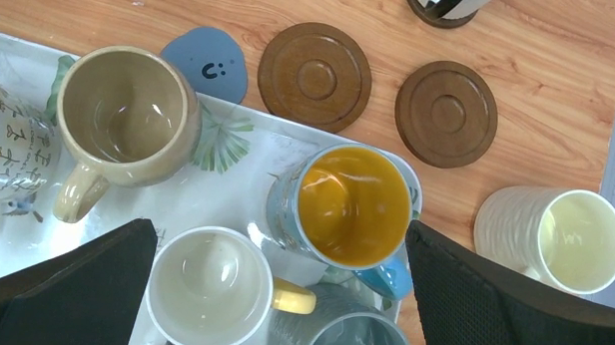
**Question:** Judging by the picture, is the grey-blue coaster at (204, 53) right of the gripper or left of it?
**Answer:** Left.

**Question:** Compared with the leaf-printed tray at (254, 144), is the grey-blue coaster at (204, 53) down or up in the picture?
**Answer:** Up.

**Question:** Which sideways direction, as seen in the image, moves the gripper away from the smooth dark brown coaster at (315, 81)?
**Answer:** Left.

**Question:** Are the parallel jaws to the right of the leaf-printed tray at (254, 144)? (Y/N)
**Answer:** Y.

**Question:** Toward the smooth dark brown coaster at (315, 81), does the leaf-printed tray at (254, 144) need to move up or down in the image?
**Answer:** Up.

